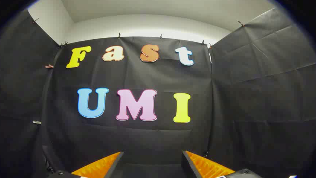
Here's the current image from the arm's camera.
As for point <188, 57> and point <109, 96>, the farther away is point <188, 57>.
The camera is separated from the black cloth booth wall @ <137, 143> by 92.3 cm.
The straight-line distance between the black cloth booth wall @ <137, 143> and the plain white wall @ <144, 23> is 196.3 cm.
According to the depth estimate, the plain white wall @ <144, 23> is 165.5 cm from the camera.
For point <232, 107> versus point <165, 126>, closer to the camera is point <232, 107>.
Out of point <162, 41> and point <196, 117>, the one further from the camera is point <162, 41>.
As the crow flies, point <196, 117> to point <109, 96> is 85.2 cm.
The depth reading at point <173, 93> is 109.8 cm.
